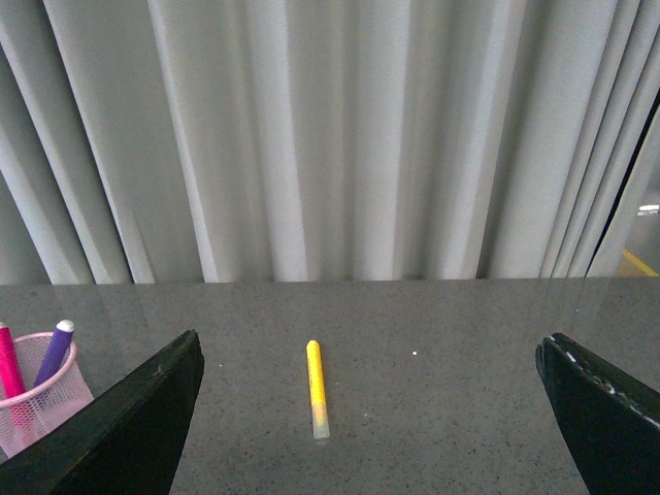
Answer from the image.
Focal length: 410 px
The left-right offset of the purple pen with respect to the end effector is 0.254 m to the left.
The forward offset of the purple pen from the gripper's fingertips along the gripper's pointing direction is 0.209 m.
